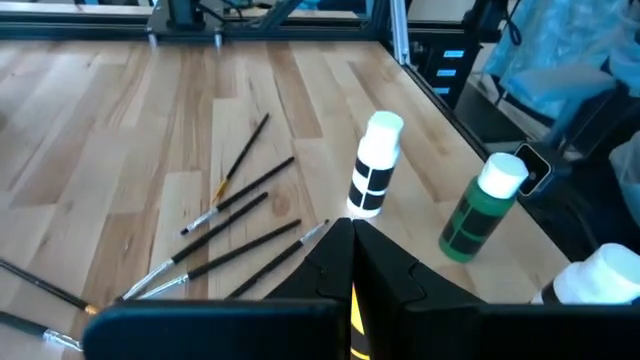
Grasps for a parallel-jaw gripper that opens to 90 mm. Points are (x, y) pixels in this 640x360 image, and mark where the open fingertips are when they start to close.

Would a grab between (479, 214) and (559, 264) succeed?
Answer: No

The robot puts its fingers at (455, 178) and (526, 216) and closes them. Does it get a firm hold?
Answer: Yes

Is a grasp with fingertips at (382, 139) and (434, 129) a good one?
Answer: No

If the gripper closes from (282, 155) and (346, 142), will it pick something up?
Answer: No

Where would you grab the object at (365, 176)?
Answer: [[346, 145], [410, 161]]

